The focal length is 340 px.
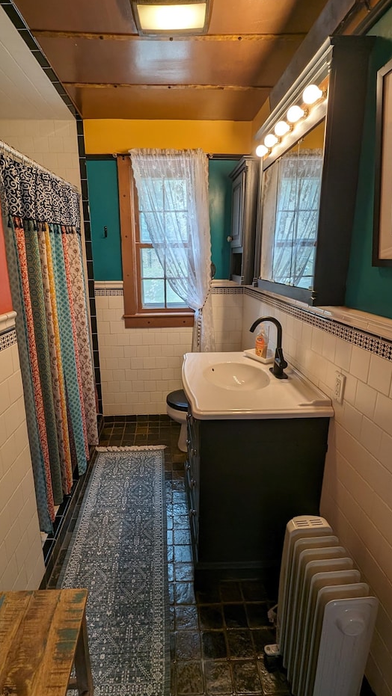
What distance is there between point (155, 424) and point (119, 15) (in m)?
2.64

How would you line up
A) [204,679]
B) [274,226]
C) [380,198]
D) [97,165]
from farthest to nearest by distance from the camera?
[97,165] > [274,226] > [204,679] > [380,198]

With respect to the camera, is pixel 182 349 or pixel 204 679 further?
pixel 182 349

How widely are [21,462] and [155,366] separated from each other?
168 centimetres

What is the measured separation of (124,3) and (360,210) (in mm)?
1275

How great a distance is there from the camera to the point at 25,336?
5.13ft

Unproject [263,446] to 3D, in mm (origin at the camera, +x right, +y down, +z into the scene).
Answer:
(270, 394, 1422)

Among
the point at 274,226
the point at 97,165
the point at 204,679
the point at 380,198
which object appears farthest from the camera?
the point at 97,165

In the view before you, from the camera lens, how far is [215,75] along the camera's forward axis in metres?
1.91

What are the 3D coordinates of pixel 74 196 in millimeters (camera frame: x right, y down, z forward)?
(-789, -987, 2140)

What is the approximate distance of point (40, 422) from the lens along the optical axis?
1714mm

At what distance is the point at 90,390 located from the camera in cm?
246

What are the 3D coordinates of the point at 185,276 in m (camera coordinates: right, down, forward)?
(-0.09, -0.57, 2.72)

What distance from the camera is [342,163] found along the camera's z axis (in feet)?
3.89

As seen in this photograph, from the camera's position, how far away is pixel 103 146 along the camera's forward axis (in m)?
2.49

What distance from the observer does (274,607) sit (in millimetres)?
1507

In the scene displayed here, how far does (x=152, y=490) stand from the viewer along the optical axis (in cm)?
221

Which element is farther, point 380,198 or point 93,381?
point 93,381

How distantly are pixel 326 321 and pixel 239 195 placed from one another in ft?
4.53

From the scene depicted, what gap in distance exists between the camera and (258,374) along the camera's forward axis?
1.84 m

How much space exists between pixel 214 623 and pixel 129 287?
7.15ft

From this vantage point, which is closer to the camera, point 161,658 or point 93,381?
point 161,658

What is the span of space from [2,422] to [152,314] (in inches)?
69.7
